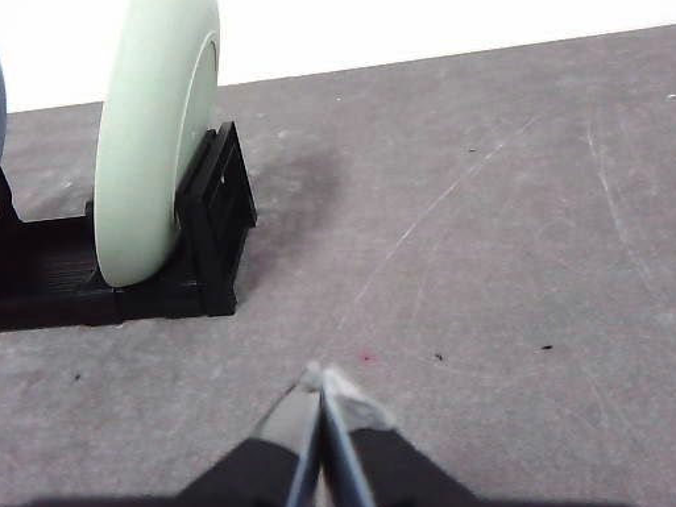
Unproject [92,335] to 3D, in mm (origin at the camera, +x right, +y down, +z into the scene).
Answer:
(-149, 50, 357)

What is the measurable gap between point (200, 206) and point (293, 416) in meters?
0.234

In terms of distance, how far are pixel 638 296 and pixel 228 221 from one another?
242mm

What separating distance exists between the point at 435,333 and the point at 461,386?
4.1 cm

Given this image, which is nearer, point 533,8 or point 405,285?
point 405,285

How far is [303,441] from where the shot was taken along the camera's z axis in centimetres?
9.4

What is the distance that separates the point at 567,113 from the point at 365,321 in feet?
1.073

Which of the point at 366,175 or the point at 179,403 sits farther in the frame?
the point at 366,175

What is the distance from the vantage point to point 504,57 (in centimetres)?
70.6

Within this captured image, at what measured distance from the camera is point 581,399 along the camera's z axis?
27.0 centimetres

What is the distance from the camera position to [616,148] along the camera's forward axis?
1.554 feet

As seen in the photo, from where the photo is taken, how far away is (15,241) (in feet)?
1.455

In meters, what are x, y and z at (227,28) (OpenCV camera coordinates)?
(-0.136, -0.276, 0.736)

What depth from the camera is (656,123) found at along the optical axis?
0.501 meters

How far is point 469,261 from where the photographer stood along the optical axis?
0.372 meters

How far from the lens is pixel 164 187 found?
29.4cm

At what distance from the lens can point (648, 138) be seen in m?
0.480

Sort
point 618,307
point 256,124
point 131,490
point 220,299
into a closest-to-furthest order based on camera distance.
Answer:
point 131,490
point 618,307
point 220,299
point 256,124

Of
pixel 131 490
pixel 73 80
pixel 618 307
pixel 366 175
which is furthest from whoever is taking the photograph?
pixel 73 80

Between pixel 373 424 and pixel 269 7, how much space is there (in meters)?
0.706

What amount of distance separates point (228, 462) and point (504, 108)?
0.544m

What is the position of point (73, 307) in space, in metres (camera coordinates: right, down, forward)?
(-0.162, 0.033, 0.360)

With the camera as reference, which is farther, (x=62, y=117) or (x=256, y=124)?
(x=62, y=117)
